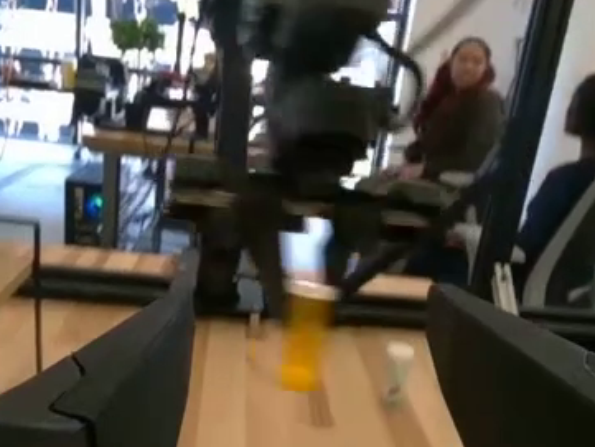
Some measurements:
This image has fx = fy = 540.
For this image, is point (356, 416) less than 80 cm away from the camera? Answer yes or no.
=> yes
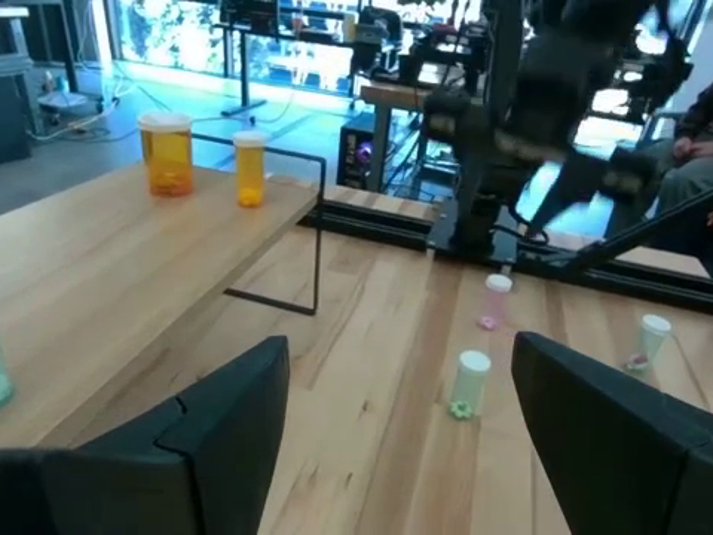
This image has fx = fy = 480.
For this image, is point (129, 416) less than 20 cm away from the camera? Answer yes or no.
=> no
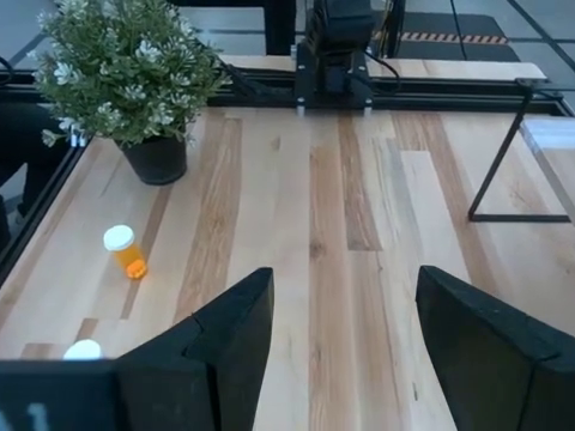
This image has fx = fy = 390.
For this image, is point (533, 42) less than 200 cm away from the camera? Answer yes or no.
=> no
